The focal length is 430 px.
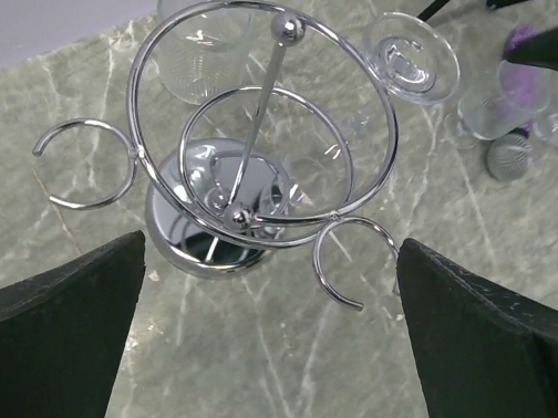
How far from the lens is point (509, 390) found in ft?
0.243

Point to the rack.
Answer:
(268, 105)

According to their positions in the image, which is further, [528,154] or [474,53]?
[474,53]

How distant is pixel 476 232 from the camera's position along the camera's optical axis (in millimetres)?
514

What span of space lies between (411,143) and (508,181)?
14.0 cm

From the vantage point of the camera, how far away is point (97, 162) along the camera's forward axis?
443 mm

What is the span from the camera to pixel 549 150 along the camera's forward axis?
57.5 cm

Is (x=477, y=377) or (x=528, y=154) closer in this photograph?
(x=477, y=377)

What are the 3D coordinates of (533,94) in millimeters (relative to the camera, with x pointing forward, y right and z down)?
(483, 291, -131)

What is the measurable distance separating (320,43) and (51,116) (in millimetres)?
325

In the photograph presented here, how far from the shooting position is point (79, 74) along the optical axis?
464 mm

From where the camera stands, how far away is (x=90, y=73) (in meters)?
0.468

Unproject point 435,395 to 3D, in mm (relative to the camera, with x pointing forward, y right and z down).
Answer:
(111, 40, 48)

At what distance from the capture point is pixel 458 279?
104 mm

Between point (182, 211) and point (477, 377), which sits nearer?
point (477, 377)

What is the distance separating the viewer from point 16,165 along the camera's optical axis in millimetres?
425

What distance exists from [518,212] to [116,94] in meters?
0.499

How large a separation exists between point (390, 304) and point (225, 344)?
179mm

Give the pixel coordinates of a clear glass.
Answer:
(494,105)
